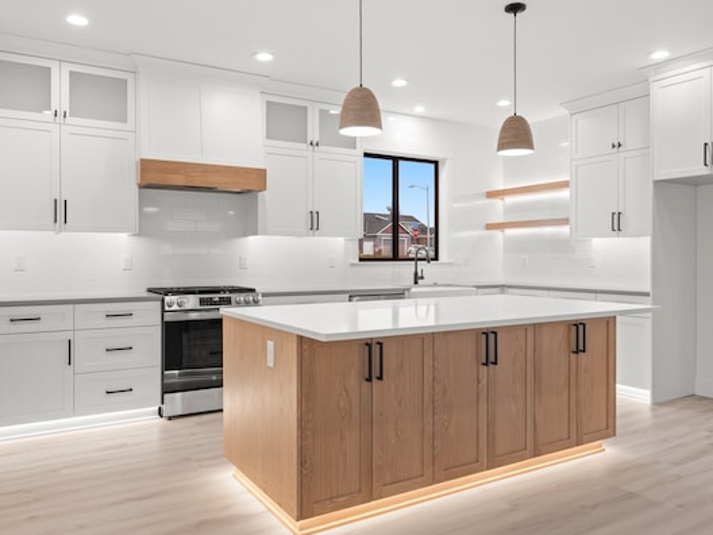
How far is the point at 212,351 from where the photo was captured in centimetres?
458

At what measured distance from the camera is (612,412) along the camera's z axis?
3.58 meters

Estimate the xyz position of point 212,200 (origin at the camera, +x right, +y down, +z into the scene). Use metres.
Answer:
(-1.25, -0.58, 5.20)

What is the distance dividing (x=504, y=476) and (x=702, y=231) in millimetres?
3244

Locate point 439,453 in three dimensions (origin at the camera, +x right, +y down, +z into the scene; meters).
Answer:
(0.40, 0.90, 2.86)

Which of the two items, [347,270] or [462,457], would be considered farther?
[347,270]

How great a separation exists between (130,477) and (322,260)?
116 inches

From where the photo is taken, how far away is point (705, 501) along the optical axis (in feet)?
9.42

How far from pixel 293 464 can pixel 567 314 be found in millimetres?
1589

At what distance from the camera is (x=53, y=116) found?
4272 millimetres

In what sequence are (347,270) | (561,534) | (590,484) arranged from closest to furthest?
(561,534), (590,484), (347,270)

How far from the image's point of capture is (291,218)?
522cm

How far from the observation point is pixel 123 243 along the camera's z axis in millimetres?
4826

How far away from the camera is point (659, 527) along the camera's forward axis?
2.61m

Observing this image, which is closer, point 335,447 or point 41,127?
point 335,447

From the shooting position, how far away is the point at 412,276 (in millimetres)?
6396

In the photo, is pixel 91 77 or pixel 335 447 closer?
pixel 335 447

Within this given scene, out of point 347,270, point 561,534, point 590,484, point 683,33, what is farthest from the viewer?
point 347,270

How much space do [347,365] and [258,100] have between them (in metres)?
3.14

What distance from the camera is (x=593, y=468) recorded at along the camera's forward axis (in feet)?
10.9

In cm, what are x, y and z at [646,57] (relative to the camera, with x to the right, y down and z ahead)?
(221, -160, 450)

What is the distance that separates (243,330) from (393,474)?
103cm

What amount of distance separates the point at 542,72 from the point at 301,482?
3849 mm
